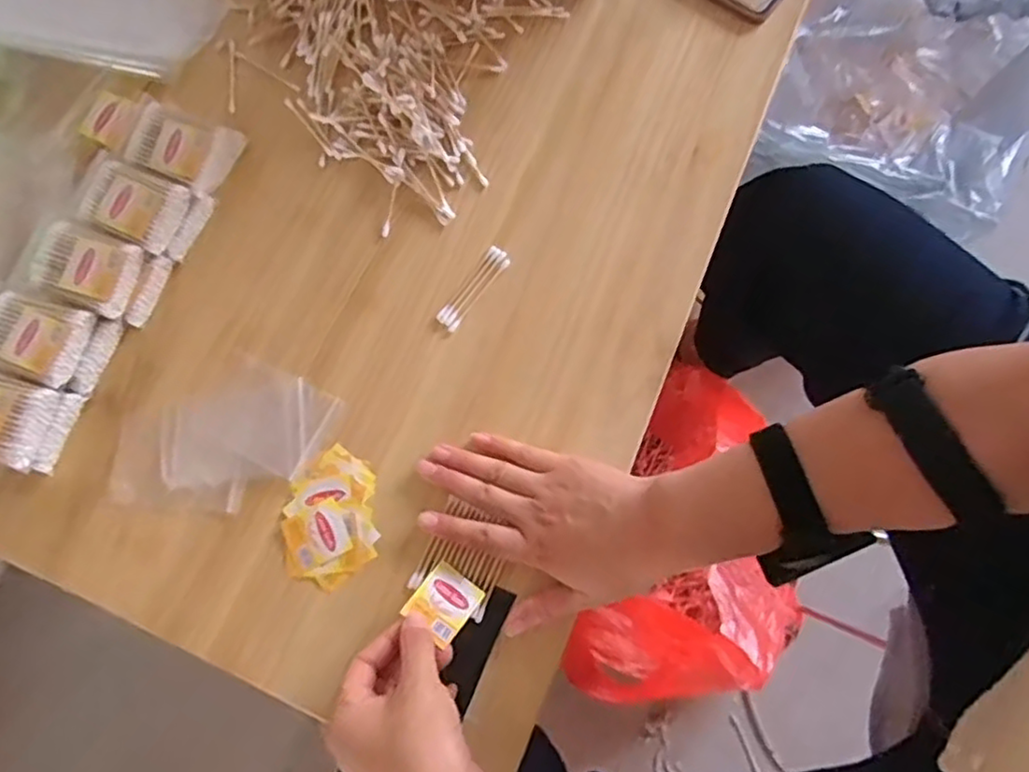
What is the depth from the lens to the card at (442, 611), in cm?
43.8
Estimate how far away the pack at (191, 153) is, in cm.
52.5
